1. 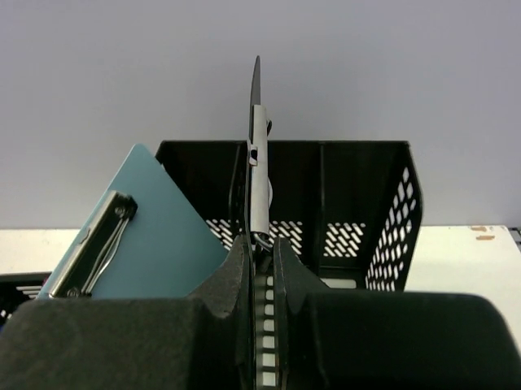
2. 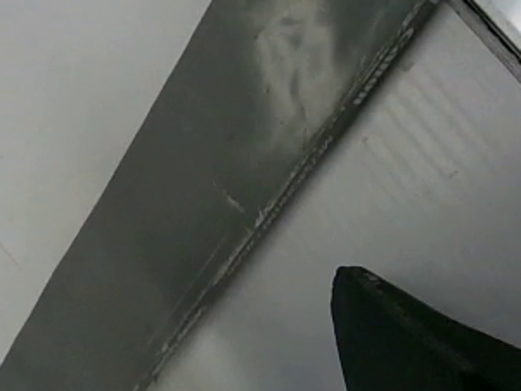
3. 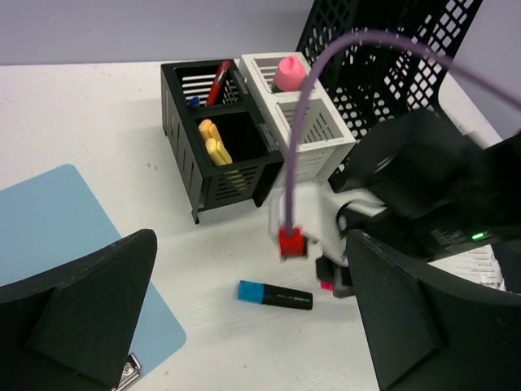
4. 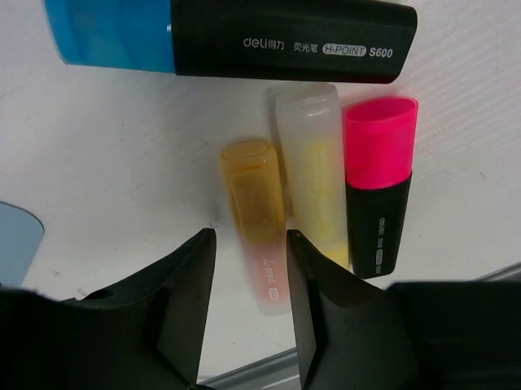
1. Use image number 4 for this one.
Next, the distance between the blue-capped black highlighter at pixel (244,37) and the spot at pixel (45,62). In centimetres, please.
6.8
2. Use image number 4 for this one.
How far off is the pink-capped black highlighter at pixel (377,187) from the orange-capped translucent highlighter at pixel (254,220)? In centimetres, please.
5.2
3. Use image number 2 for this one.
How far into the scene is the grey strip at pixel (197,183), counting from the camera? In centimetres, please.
18.5
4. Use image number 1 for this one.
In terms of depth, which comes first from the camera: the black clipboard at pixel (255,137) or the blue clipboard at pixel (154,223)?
black clipboard
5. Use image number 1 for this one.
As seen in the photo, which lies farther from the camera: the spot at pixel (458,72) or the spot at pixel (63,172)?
spot at pixel (63,172)
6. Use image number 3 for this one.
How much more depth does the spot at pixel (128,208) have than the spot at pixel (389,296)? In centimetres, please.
35.4
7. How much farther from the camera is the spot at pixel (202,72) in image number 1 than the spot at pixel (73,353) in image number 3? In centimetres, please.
28.1
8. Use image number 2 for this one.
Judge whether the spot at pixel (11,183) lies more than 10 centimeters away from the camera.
Yes
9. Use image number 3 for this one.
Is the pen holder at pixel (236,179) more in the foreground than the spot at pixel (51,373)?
No
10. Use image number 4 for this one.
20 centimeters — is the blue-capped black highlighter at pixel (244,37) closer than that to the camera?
Yes
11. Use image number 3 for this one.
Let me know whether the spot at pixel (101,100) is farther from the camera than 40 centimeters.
Yes
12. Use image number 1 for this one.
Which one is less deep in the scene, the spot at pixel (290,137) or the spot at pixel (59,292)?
spot at pixel (59,292)
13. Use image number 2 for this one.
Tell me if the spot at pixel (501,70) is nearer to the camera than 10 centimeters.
No
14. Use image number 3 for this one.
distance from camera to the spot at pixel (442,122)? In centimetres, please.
18.6
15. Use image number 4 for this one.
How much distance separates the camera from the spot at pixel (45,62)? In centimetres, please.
10.3
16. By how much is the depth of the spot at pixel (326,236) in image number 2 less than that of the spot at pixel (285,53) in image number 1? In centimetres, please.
17.9
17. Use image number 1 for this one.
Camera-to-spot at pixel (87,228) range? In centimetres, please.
22.9
